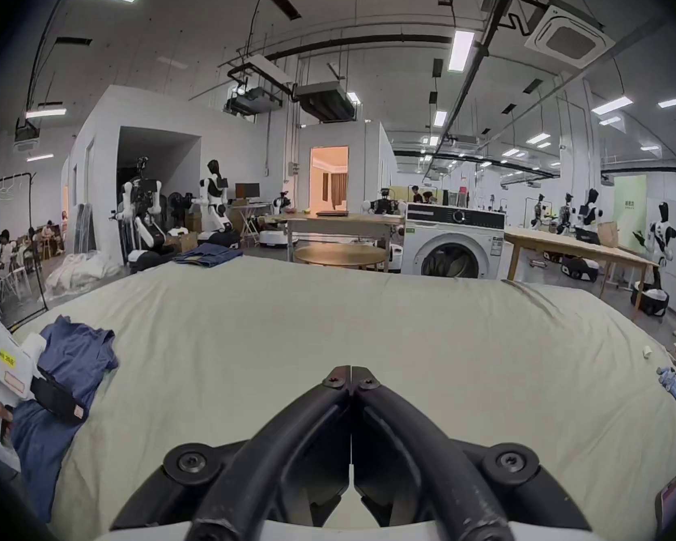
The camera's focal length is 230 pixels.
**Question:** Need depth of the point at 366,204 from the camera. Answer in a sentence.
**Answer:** Looking through the camera, the point at 366,204 is about 2.65 meters away.

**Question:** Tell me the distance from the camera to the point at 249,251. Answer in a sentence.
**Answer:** The distance between the camera and the point at 249,251 comes out to 3.71 meters.

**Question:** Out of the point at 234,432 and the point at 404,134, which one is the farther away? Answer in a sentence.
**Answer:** Looking at the point at 234,432 and the point at 404,134, the one further back is the point at 404,134.

